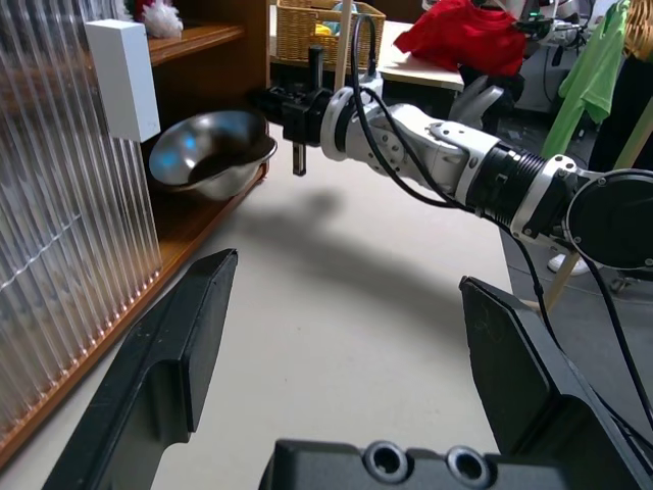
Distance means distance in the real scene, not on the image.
Operator: Any idea how far the spot at (66, 298) is from the spot at (541, 378)? Tell me briefly.
Robot: That's roughly 22.8 cm.
Operator: Range to the spot at (546, 427)? Tell me briefly.
Robot: The depth is 7.2 cm.
Operator: Please identify which of the spot at (541, 378) and the spot at (315, 67) is nearest the camera. Tell me briefly.
Robot: It's the spot at (541, 378).
Operator: Which has more distance from the camera: the spot at (66, 298) or the spot at (581, 238)? Tell me briefly.
Robot: The spot at (581, 238) lies farther out.
Operator: Could you estimate how far the spot at (192, 248) is from the camera? Tell me briefly.
Robot: Maybe 33.5 cm.
Operator: does the spot at (309, 334) exceed 20 cm in distance from the camera
Write 1 for yes and 0 for no.
Robot: 1
